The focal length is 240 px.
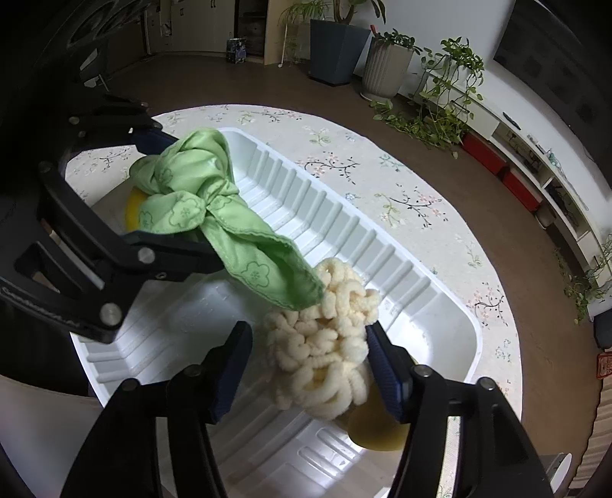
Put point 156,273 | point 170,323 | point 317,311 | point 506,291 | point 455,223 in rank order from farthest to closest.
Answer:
point 506,291 → point 455,223 → point 170,323 → point 317,311 → point 156,273

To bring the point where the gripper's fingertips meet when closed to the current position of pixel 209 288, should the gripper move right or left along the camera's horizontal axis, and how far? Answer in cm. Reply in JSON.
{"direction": "left", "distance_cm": 6.3}

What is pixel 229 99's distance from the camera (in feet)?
3.740

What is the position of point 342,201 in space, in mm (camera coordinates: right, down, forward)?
(24, -43, 150)

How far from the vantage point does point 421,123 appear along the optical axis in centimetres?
113.4

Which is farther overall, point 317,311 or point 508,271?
point 508,271

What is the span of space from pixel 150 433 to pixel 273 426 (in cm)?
8.0

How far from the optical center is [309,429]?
11.0 cm

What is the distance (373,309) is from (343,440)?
0.081m

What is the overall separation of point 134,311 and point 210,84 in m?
1.927

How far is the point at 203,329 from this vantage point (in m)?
0.129

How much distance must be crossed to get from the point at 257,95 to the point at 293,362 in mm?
1582

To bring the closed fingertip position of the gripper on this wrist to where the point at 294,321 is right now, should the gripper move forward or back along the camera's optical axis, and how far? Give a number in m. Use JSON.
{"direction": "back", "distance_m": 0.027}

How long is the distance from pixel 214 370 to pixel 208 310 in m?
0.069

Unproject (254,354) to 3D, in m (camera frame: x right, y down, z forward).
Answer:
(-0.030, 0.051, 0.126)

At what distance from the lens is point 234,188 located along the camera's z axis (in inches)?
4.35

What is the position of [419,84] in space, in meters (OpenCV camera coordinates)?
(0.771, -1.242, 1.106)

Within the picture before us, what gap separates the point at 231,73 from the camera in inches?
54.93

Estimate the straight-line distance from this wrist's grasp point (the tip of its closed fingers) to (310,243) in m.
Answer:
0.064

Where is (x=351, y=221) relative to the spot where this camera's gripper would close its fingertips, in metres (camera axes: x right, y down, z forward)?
(0.029, -0.066, 0.022)

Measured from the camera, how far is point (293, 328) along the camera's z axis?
0.101 meters

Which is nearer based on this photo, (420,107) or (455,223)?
(455,223)

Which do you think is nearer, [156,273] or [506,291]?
[156,273]

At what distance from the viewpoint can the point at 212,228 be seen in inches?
3.97

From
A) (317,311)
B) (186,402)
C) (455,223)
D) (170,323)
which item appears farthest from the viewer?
(455,223)

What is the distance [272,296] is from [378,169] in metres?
0.180

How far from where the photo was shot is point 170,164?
9.5cm
